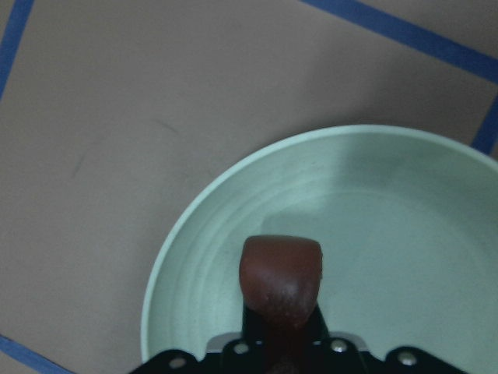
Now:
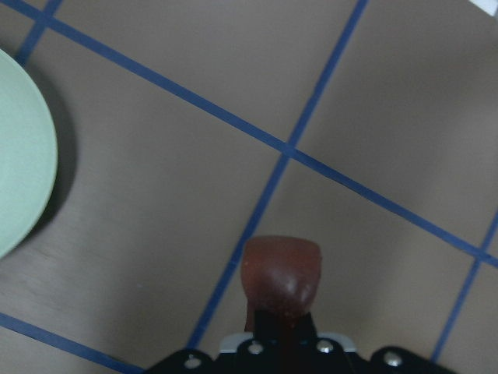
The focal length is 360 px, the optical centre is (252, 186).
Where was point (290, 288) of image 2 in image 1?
moved
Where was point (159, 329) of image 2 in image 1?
out of view
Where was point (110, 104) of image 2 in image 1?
out of view
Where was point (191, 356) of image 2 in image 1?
on the gripper
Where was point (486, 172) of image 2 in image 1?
out of view
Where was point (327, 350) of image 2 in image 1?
on the gripper
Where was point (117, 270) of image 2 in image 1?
out of view
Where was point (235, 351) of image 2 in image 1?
on the gripper
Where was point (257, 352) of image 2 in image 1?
on the gripper
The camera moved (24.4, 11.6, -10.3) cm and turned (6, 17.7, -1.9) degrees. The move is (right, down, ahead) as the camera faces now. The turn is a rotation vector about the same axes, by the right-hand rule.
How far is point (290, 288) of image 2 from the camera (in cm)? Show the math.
In image 1: it moved, so can't triangulate
Estimated depth ~ 13.3 cm
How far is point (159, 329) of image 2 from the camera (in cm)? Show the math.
In image 1: out of view, so can't triangulate
Estimated depth ~ 32.0 cm
